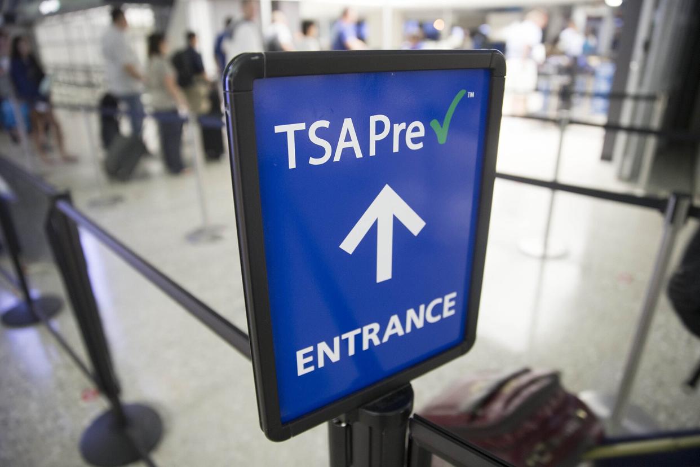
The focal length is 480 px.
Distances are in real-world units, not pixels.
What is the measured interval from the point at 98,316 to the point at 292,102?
58.5 inches

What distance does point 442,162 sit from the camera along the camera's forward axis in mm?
550

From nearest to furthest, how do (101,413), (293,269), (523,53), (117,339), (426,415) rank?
(293,269), (426,415), (101,413), (117,339), (523,53)

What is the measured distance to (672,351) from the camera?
2.09 metres

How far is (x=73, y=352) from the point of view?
1993 mm

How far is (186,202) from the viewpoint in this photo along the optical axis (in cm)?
424

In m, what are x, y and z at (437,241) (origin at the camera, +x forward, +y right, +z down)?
(0.59, 0.11, 0.01)

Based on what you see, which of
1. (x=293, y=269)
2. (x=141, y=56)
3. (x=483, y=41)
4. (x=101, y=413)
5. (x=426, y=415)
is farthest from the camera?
(x=141, y=56)

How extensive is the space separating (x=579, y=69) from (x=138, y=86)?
27.9 ft

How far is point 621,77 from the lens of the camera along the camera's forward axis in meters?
4.95

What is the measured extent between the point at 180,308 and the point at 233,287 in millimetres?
303

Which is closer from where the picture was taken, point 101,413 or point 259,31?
point 101,413

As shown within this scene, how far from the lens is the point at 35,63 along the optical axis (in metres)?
5.22

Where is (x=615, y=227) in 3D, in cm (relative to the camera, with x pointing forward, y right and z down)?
(354, 198, -4)

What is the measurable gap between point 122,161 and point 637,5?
5.42m

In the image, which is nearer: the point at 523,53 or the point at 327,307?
the point at 327,307

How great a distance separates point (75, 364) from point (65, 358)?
85 mm

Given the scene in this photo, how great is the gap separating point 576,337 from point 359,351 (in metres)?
1.96

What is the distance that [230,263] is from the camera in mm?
3033

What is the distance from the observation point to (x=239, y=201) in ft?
1.37

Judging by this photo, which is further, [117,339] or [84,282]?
[117,339]

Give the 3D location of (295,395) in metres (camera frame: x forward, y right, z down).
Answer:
(0.52, -0.06, 0.18)

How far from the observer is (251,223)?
1.39 feet
